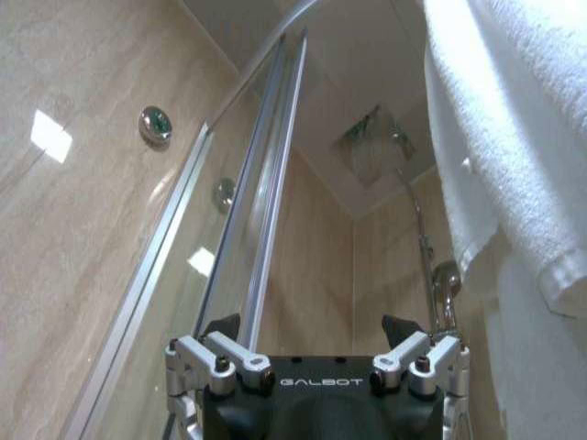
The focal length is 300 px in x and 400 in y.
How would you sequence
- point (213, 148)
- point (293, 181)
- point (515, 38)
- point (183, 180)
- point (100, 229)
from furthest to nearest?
point (293, 181), point (213, 148), point (183, 180), point (100, 229), point (515, 38)

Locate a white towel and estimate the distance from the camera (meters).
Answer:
[485, 137], 0.282 meters

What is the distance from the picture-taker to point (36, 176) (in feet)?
2.029

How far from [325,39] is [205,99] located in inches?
18.62

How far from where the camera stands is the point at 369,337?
4.030 ft

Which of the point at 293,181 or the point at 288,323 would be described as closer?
the point at 288,323

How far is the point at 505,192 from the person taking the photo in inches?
9.92

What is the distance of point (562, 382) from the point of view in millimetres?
227

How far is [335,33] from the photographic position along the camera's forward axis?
3.591 ft

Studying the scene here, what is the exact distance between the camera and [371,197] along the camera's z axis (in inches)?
59.76

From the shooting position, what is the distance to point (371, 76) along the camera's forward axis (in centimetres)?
117.1

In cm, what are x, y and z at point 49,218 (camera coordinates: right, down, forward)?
(-51.0, -0.8, 61.0)

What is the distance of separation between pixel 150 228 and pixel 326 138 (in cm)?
83.6

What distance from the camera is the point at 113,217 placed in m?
0.706

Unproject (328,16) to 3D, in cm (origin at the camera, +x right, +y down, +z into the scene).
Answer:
(11.4, -55.0, 105.1)

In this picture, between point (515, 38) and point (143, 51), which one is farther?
point (143, 51)

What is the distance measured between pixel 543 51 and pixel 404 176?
4.021 feet

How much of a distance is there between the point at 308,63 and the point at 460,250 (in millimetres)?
981
